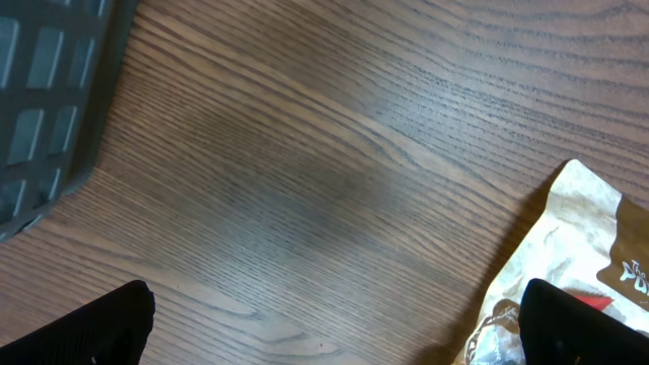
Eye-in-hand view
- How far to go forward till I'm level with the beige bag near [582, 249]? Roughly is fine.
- 0.08 metres
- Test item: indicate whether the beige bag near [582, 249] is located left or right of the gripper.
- Right
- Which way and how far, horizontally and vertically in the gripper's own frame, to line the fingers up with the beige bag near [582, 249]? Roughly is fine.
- 0.15 metres to the right, 0.05 metres down
